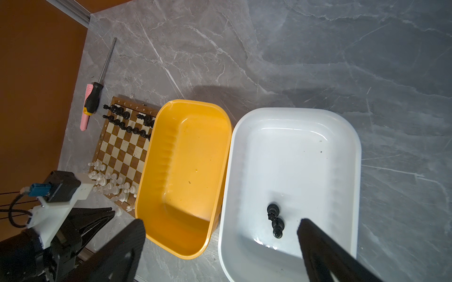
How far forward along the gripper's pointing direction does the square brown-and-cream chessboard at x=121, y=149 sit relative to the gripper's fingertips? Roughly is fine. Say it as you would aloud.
twenty-nine centimetres
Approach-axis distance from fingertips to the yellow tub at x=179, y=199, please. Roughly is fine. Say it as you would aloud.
nineteen centimetres
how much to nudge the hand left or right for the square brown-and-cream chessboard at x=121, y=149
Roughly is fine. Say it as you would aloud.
twenty-five centimetres to the left
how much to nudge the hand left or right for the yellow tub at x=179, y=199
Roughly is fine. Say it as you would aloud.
eight centimetres to the left
